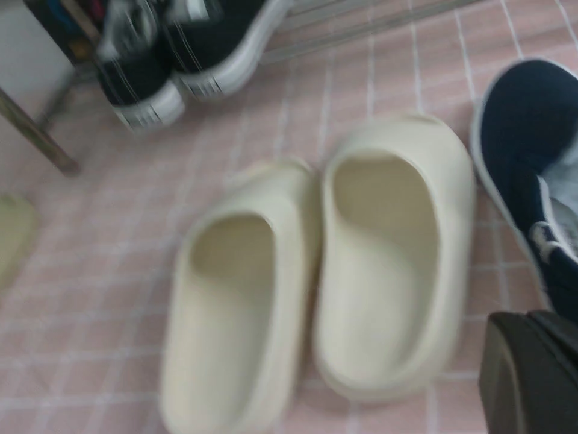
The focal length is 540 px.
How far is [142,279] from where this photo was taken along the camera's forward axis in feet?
1.704

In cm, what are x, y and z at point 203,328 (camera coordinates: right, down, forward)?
(-6.3, 8.2, 40.3)

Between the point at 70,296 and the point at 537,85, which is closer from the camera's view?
the point at 537,85

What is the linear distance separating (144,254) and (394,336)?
0.939ft

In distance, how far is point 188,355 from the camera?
387 millimetres

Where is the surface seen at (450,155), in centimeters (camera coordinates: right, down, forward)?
(12.3, -4.7, 41.5)

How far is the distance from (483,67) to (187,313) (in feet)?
1.211

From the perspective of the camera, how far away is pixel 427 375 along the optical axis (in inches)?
12.64

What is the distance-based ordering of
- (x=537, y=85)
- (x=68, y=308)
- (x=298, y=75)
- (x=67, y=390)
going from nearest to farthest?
1. (x=537, y=85)
2. (x=67, y=390)
3. (x=68, y=308)
4. (x=298, y=75)

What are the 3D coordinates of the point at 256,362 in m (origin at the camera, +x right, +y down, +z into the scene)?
(-0.023, 0.103, 0.385)

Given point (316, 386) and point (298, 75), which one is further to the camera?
point (298, 75)

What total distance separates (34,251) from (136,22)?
278 millimetres

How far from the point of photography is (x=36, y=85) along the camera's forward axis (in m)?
0.919

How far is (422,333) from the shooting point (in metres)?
0.341

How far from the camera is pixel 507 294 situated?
1.198ft

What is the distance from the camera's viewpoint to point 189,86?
0.543 meters

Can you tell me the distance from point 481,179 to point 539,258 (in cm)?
12.3

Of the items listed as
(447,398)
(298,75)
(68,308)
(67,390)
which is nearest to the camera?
(447,398)

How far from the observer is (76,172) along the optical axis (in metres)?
0.717

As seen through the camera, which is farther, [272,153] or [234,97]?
[234,97]

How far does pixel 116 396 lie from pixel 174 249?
0.151m

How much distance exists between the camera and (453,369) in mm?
343

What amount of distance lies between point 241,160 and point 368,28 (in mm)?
226
